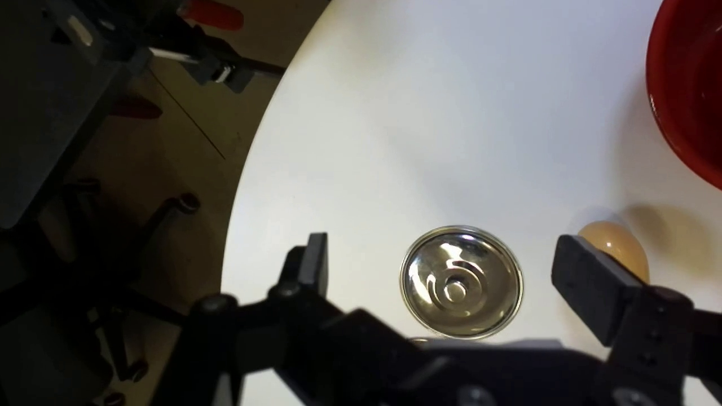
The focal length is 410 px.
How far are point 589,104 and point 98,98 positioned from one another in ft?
1.098

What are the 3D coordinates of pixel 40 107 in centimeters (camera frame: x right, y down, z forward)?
(-23.7, -7.1, 30.4)

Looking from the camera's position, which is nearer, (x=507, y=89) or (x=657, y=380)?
(x=657, y=380)

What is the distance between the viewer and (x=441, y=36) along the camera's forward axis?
0.991ft

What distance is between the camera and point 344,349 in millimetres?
89

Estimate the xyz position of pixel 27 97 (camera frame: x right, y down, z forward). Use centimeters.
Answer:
(-24.8, -7.9, 30.6)

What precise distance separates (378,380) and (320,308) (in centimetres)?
3.2

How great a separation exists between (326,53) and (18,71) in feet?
0.744

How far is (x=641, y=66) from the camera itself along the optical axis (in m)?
0.266

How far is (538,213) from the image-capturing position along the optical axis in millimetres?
304

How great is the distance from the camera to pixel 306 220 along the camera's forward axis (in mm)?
369

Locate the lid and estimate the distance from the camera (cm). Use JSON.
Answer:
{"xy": [462, 282], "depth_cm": 33.0}

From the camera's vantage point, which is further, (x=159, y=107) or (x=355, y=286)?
(x=159, y=107)

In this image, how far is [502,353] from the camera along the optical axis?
9.6cm

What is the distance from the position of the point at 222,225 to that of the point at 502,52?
3.904ft

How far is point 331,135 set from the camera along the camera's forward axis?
34.6cm

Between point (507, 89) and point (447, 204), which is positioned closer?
point (507, 89)

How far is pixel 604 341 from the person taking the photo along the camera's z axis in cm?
13.2
